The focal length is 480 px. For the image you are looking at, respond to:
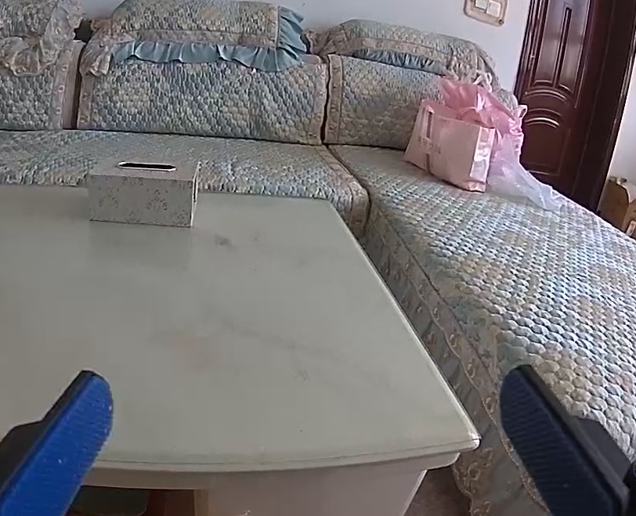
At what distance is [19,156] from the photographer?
1222 millimetres

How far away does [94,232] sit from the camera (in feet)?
2.434

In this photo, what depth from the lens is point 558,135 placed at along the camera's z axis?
2.811 metres

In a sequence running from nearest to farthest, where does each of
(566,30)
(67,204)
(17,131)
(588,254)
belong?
1. (67,204)
2. (588,254)
3. (17,131)
4. (566,30)

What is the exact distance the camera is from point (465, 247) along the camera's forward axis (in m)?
1.057

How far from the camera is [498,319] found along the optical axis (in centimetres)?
81.9

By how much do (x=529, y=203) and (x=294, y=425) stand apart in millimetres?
1341

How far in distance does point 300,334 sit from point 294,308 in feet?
0.193

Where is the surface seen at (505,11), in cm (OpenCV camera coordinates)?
(100.4, -129.9, 217.8)

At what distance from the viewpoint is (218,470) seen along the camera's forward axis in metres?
0.392

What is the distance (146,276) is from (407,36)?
1.745m

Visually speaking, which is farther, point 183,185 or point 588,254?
point 588,254

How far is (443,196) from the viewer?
55.21 inches

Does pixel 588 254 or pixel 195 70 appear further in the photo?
pixel 195 70

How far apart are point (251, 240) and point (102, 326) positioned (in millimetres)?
335

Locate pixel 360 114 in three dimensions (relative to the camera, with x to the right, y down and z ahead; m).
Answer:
(0.167, -0.556, 1.813)

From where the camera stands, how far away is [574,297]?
2.983 feet

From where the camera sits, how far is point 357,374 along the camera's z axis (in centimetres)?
54.0

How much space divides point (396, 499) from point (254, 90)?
58.80 inches

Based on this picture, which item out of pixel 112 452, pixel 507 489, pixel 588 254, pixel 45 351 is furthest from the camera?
pixel 588 254

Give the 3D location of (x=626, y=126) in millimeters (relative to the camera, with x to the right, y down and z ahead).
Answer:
(2085, -864, 2671)

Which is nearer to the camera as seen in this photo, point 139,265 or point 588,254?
point 139,265

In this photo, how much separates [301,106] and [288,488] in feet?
5.015
